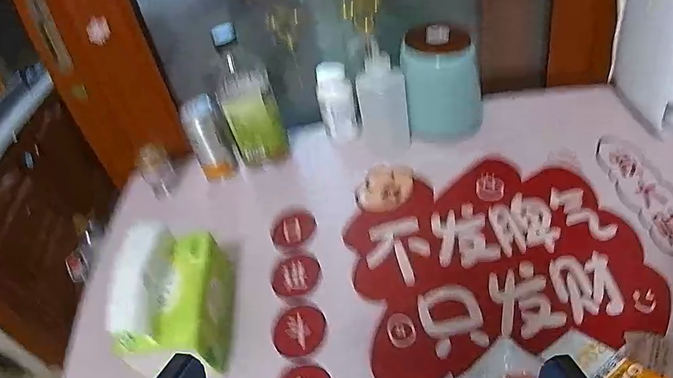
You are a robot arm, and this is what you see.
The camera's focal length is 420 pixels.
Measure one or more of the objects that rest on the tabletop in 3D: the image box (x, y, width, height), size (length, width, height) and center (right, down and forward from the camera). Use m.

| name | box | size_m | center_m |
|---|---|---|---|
| green tissue pack | [106, 221, 129, 150] | [0.128, 0.094, 0.110] | [-0.159, 0.102, 0.379] |

